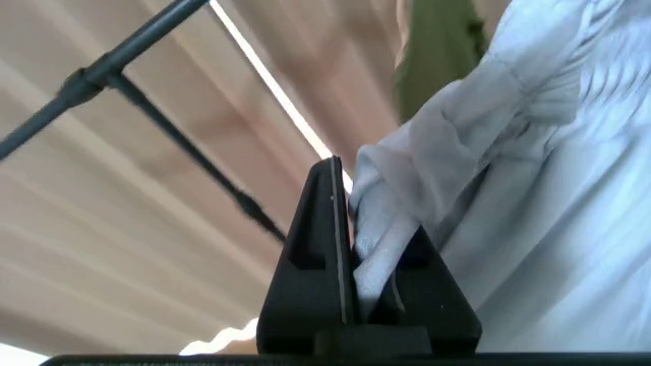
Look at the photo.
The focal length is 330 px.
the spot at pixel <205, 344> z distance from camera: 143.8 cm.
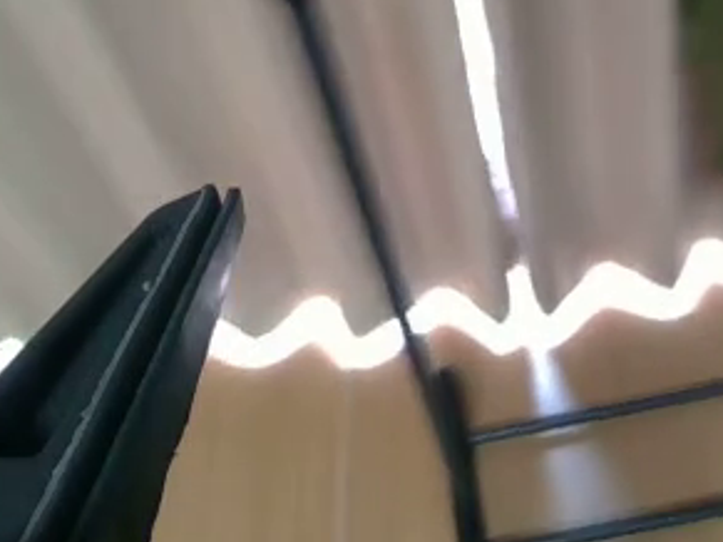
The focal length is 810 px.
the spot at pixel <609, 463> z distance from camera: 103.6 cm.
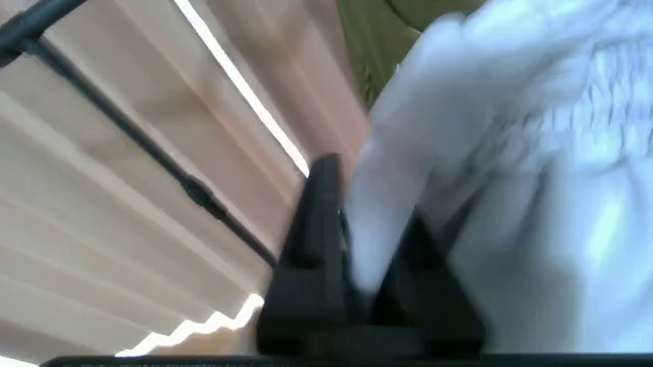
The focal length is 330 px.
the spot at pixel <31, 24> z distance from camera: 34.2 cm.
